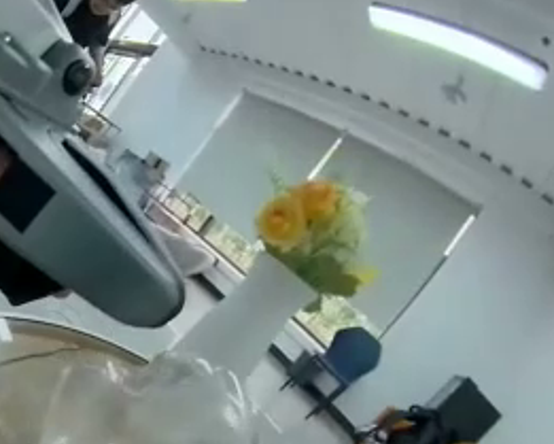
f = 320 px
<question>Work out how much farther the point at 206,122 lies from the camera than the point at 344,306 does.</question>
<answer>1.09 m</answer>
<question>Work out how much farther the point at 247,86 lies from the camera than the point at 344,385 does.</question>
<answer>2.16 m</answer>
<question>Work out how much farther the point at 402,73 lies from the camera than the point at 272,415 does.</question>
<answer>1.25 m</answer>
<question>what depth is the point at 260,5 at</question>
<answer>3.44 m</answer>
